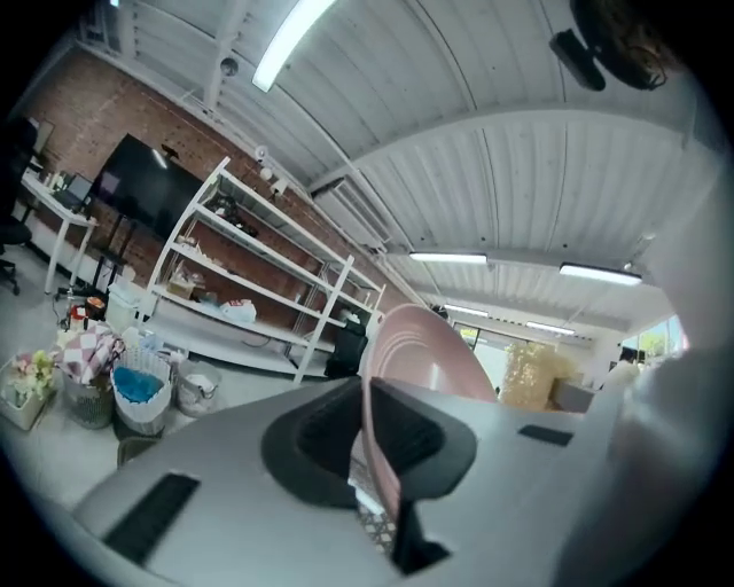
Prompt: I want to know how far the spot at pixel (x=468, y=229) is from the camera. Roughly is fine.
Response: about 217 centimetres

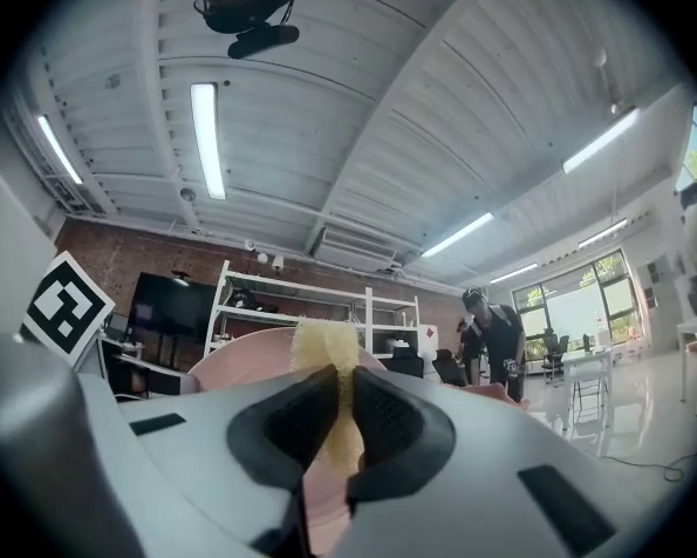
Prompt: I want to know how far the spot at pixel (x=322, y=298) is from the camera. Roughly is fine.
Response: about 268 centimetres

